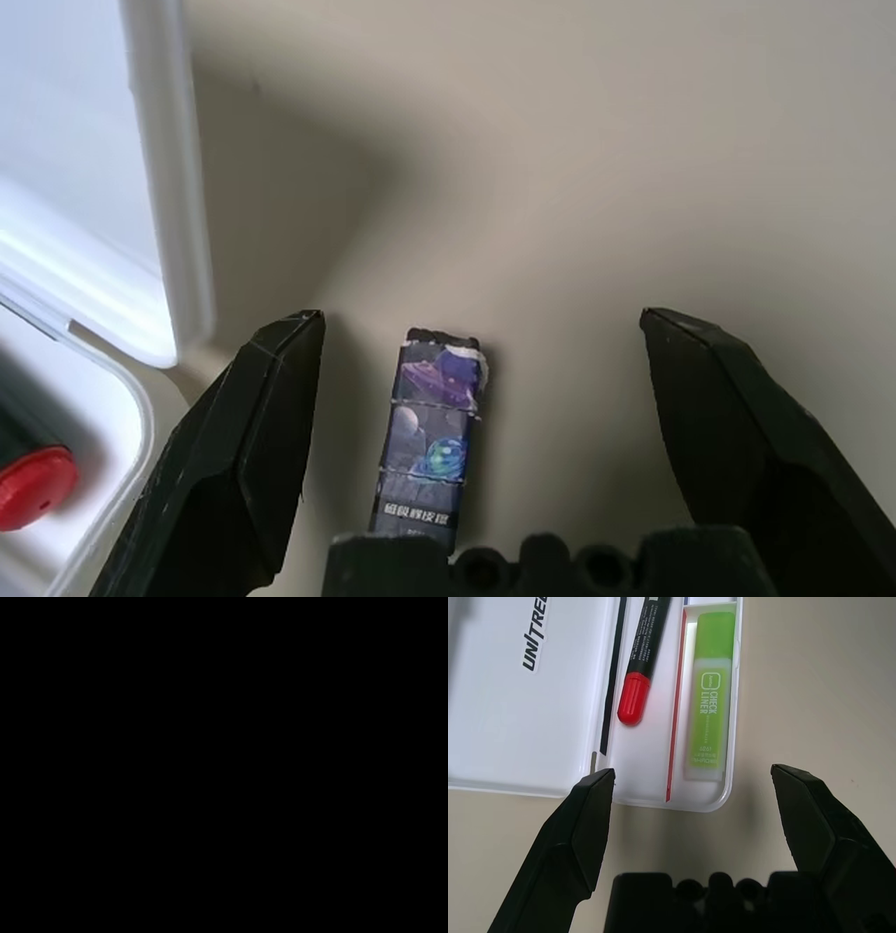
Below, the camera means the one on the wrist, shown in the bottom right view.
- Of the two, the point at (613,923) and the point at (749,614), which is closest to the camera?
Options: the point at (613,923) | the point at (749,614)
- the point at (613,923)
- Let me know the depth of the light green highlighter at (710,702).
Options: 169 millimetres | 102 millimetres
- 169 millimetres
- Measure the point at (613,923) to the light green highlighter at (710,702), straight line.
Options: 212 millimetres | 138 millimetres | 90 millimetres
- 138 millimetres
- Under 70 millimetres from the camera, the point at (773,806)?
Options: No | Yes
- No
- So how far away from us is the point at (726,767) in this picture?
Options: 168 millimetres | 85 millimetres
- 168 millimetres
